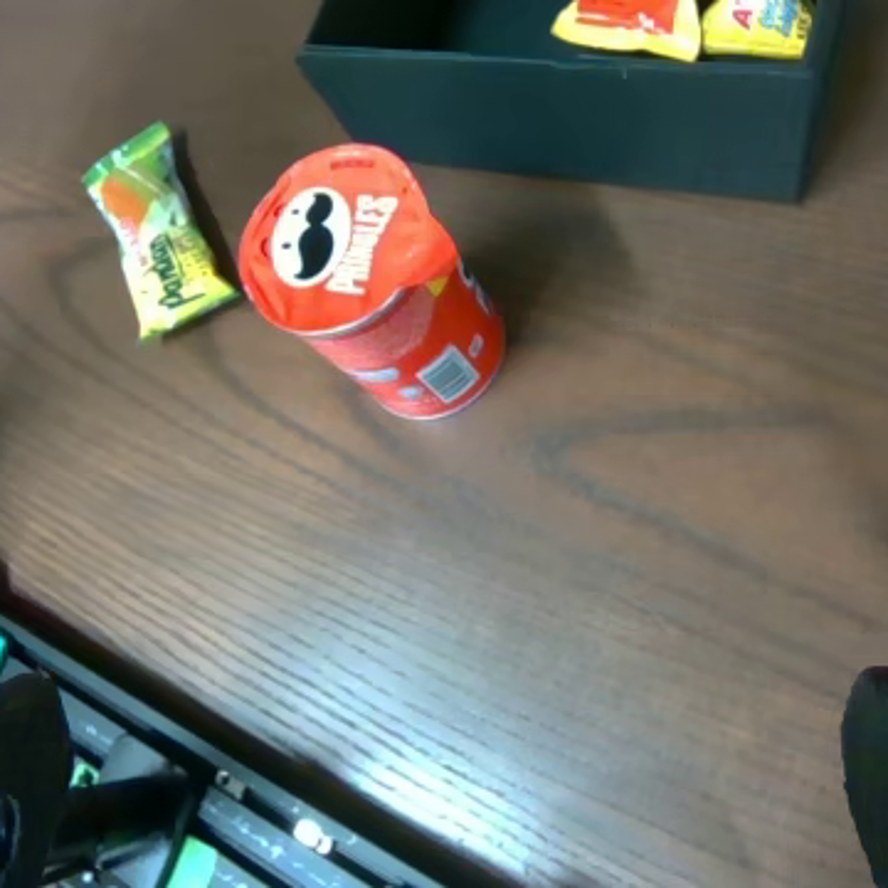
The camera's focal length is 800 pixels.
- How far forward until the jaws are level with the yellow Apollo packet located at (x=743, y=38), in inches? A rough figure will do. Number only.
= 11
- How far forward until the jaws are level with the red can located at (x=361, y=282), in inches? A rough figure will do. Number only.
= 7
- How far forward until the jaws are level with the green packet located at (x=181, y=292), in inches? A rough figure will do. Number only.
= 12
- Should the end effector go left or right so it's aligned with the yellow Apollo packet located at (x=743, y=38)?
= right
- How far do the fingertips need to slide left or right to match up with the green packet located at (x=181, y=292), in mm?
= left 132
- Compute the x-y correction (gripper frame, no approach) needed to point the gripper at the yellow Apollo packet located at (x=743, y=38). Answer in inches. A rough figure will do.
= right 5 and up 3
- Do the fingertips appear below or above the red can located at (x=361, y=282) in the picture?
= Below.
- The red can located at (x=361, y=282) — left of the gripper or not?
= Yes.
